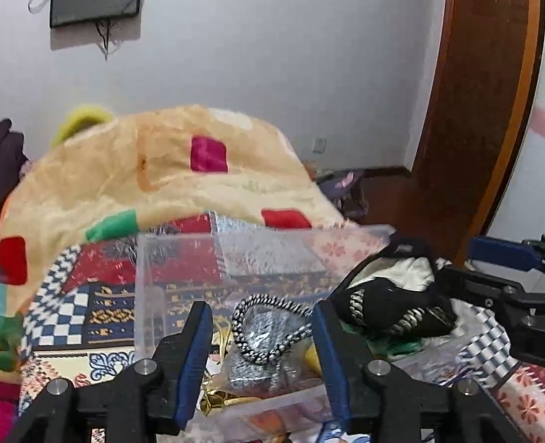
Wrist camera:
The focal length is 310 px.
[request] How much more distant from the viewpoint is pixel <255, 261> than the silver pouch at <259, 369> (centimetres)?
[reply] approx. 12.9 cm
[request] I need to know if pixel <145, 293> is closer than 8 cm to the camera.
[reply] no
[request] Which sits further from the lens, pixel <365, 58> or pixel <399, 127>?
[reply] pixel <399, 127>
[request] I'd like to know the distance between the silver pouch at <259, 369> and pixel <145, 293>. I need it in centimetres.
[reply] approx. 8.8 cm
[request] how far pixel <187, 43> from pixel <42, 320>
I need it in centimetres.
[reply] approx. 131.8 cm
